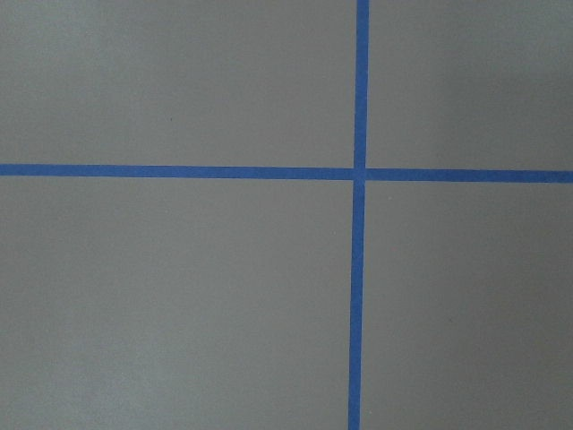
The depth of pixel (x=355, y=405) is 35.2 cm.
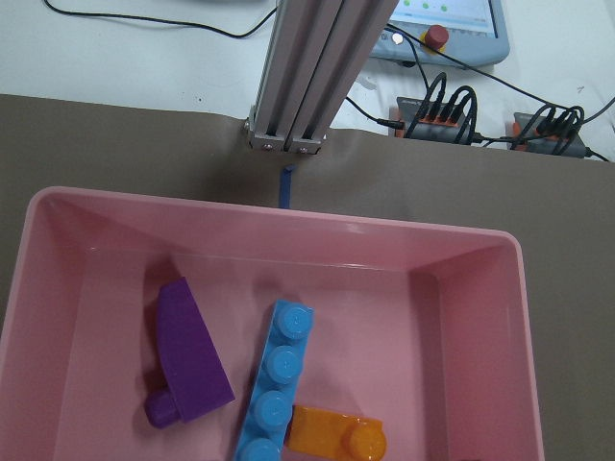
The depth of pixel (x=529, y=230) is 45.7 cm.
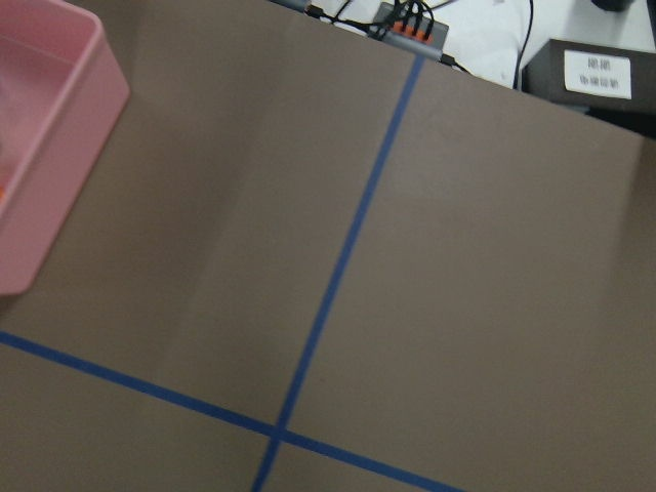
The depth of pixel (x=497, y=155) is 48.5 cm.
